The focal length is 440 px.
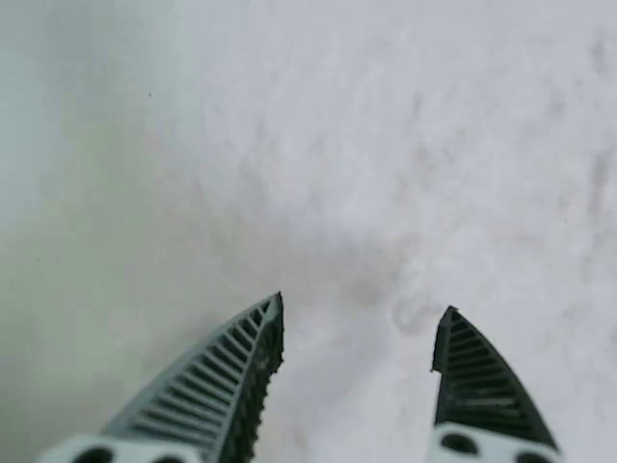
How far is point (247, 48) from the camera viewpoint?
145 mm

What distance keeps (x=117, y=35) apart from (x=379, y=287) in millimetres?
122

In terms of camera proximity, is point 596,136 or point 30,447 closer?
point 596,136

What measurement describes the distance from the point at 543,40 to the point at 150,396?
0.145m

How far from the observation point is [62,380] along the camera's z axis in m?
0.153

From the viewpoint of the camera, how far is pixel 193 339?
5.83 inches

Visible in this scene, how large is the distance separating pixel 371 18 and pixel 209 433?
125mm

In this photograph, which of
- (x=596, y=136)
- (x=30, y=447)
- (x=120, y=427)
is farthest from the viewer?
(x=30, y=447)

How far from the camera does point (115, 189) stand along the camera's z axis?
15.0 centimetres

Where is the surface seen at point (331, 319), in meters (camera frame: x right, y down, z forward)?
(0.011, 0.031, 0.143)

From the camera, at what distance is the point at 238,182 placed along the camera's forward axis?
0.477 feet

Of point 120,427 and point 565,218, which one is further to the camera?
point 565,218

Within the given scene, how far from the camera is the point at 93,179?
0.495 feet

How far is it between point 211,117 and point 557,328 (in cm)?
12.8

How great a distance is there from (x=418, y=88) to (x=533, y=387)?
0.326 ft

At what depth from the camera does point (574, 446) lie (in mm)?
134

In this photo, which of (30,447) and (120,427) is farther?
(30,447)

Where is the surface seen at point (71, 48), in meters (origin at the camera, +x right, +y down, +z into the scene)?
(-0.078, -0.061, 0.151)

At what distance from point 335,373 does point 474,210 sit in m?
0.068

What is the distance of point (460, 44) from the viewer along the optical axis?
137 millimetres

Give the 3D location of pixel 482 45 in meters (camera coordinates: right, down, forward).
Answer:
(0.057, -0.055, 0.136)

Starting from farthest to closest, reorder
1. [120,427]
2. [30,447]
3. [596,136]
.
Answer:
1. [30,447]
2. [596,136]
3. [120,427]

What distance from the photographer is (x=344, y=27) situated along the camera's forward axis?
14.1 centimetres
